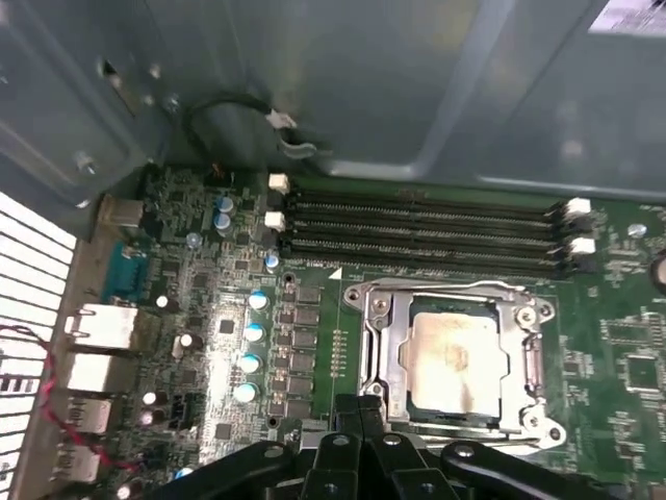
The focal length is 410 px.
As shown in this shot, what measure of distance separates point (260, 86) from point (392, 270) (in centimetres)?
10.3

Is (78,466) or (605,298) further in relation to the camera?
(605,298)

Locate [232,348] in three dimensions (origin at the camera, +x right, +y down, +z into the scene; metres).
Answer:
(-0.046, 0.044, 0.192)

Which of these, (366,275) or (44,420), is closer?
(44,420)

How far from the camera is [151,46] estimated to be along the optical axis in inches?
5.61

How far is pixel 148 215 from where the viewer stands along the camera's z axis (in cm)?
19.4

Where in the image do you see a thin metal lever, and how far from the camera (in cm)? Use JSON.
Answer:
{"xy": [457, 286], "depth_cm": 20.1}

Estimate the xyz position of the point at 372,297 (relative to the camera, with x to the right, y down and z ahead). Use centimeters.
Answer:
(2.0, 2.0, 19.6)

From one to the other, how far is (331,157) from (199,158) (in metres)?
0.067

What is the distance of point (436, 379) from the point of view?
18.3 cm

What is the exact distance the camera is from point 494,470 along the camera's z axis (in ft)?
0.330

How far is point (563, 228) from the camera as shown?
0.201 m

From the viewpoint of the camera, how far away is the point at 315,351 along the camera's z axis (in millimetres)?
193

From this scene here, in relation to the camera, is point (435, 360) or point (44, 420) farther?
point (435, 360)

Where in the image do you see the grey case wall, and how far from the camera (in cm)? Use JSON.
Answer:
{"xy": [364, 84], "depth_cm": 15.8}

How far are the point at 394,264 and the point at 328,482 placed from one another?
12.7 centimetres

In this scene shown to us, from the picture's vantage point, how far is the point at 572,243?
0.195 meters

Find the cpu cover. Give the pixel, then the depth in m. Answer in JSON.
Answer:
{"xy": [380, 344], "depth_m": 0.189}

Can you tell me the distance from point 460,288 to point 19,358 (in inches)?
7.15

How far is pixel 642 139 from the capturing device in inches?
6.75
